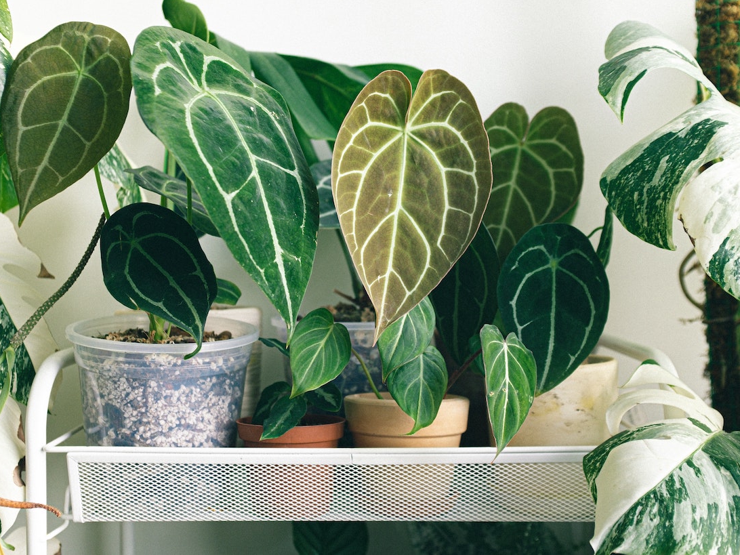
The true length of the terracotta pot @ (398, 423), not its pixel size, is 96 millimetres.
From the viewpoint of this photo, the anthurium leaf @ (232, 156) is 455 millimetres away.
